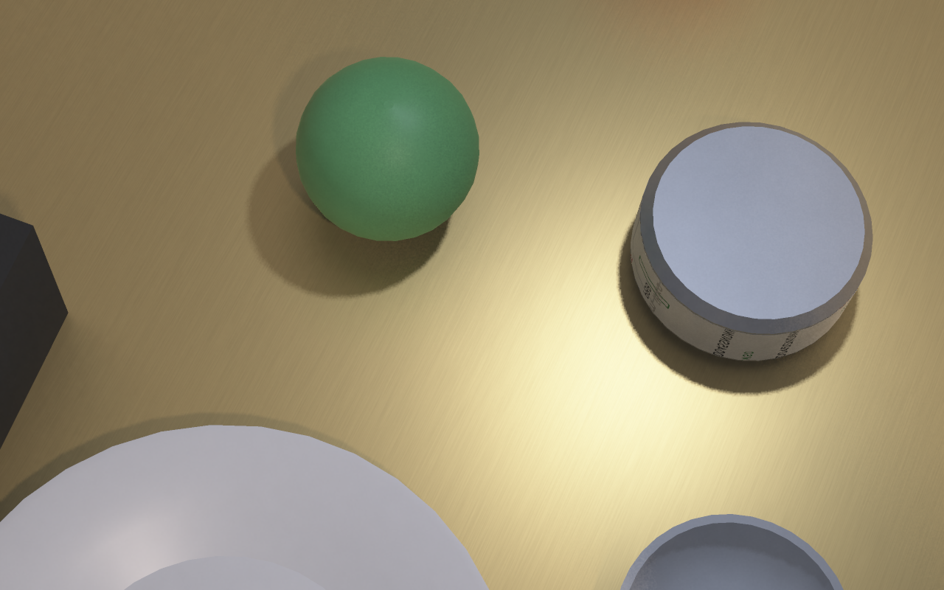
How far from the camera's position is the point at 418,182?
62.8 cm

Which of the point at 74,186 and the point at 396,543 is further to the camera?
the point at 74,186

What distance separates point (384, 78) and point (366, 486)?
14.2 centimetres

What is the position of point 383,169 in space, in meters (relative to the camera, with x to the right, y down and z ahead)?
(-0.031, -0.043, 0.623)

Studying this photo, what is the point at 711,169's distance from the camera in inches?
25.88

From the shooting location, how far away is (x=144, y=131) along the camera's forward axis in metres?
0.690

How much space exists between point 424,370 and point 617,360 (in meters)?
0.071

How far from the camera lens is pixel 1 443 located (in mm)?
638

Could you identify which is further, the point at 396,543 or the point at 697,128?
the point at 697,128

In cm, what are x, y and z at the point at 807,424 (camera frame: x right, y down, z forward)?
(12.2, 4.7, 65.8)

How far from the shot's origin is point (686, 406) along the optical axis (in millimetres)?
658

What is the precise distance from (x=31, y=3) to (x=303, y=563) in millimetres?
253

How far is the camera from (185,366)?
654 millimetres

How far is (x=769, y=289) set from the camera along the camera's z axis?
0.640 metres

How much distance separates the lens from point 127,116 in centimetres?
69.3

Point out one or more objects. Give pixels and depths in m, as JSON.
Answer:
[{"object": "ball", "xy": [387, 149], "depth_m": 0.622}]

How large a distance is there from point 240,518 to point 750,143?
0.751ft
